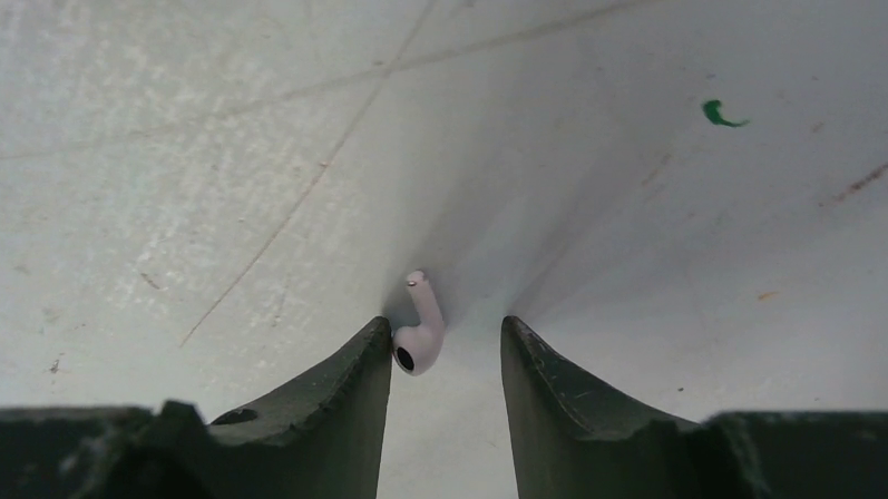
Operator: Give me the side offset to the earbud at 417,340, measured from the fingertips.
Robot: 0.3 inches left
